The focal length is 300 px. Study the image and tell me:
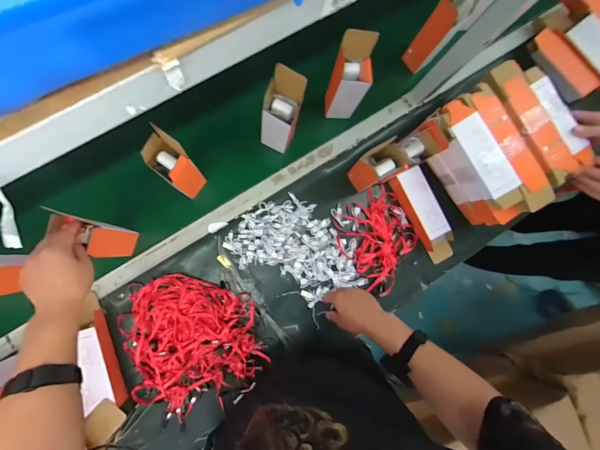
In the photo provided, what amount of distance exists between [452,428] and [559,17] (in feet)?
3.669

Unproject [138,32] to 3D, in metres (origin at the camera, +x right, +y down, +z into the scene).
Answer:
(-0.088, -0.105, 0.164)

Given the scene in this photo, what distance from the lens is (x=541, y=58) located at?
0.830 metres

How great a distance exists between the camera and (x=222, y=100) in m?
0.777

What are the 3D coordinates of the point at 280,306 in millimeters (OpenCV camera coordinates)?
(-48, 197, 725)

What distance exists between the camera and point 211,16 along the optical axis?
18.4cm

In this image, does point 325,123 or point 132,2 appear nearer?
point 132,2

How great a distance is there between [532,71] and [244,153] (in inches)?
28.00

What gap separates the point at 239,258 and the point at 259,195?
6.43 inches

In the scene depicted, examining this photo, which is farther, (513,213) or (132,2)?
(513,213)

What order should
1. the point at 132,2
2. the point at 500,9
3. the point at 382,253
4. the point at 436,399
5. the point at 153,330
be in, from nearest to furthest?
the point at 132,2 < the point at 436,399 < the point at 500,9 < the point at 153,330 < the point at 382,253

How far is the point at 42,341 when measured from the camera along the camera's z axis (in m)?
0.391

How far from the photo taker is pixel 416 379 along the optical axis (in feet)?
1.571

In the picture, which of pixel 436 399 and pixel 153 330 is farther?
pixel 153 330

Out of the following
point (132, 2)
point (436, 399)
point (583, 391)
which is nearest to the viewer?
point (132, 2)

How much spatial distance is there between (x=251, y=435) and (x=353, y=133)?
26.91 inches

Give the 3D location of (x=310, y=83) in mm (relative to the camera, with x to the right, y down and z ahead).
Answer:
(26, -361, 764)

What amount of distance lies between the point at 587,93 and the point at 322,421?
112.4 cm

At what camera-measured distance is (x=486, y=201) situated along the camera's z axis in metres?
0.661

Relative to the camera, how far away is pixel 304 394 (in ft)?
1.436

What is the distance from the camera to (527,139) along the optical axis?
65.4 cm

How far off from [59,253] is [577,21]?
4.348 feet

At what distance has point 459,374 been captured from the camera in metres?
0.445
